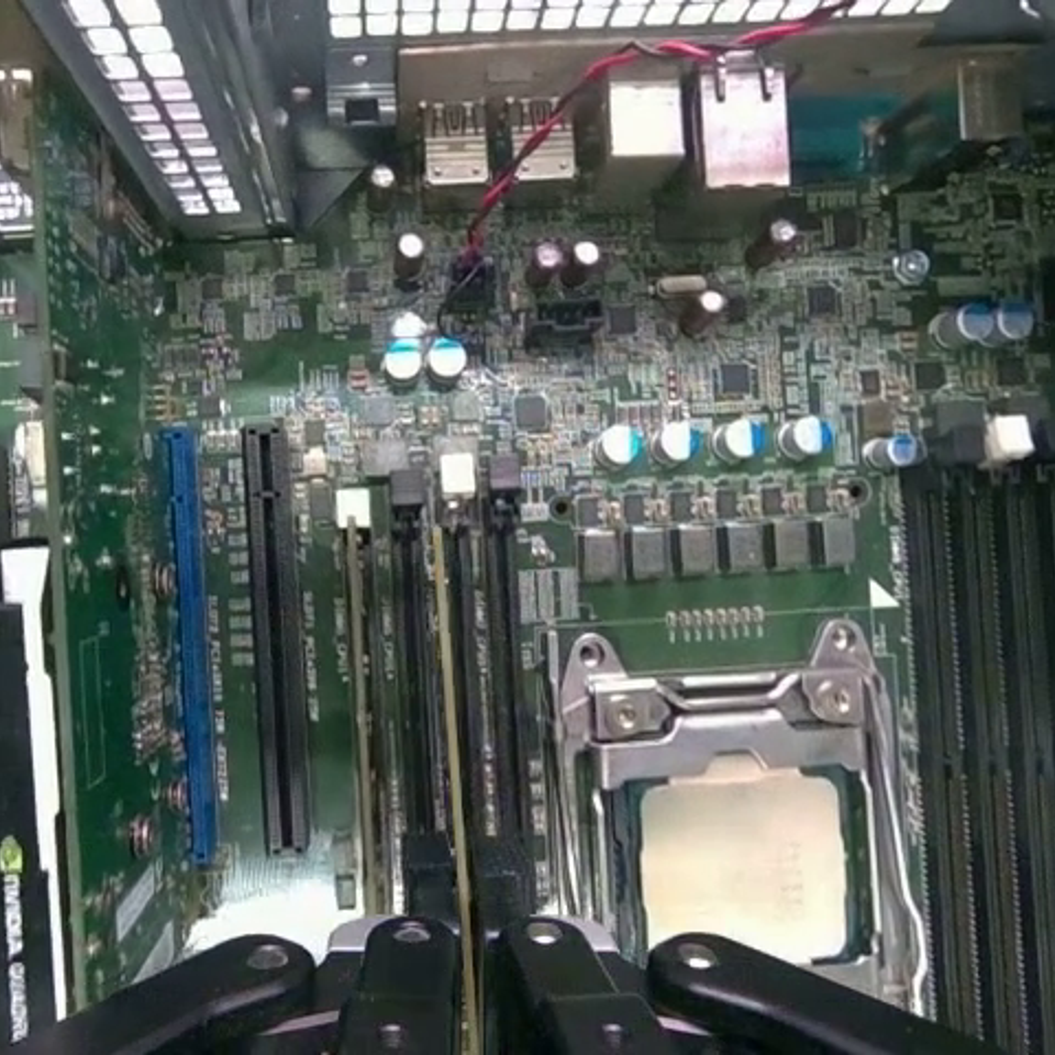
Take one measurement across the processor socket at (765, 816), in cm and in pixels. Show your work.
Real size ≈ 7.6 cm
Endpoints: (554, 828), (898, 810)
Size in pixels = √((898 - 554)² + (828 - 810)²) = 344 px
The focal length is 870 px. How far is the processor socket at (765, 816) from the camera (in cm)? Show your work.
Distance = focal length × real size / size in pixels = 870 × 7.6 / 344 = 19.2 cm
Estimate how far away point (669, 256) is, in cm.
19.3
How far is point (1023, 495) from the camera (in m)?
0.19
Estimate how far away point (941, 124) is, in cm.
17.7
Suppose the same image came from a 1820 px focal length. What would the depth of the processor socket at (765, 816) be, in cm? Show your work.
Distance = focal length × real size / size in pixels = 1820 × 7.6 / 344 = 40.2 cm
